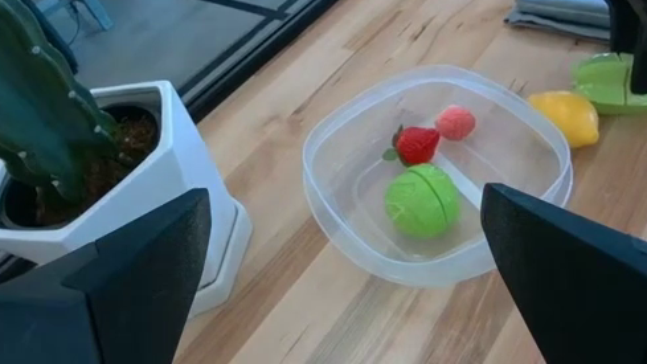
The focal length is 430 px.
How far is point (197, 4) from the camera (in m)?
2.966
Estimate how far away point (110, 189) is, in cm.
24.1
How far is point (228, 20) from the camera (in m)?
2.685
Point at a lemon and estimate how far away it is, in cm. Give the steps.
Pixel: (565, 115)
Edges: (549, 91), (597, 141)
Span in the image = sqrt((597 - 549)**2 + (141 - 91)**2) = 69 px
True span ~ 5.0 cm
Distance = focal length * true span / span in the image = 430 * 5.0 / 69 = 31.2 cm
